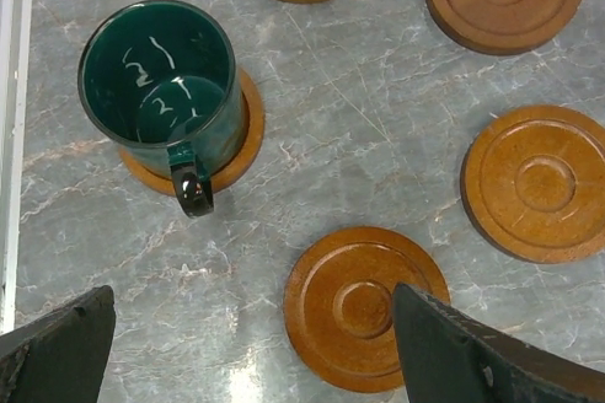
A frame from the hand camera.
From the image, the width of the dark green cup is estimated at 11 cm.
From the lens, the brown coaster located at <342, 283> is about 32 cm away.
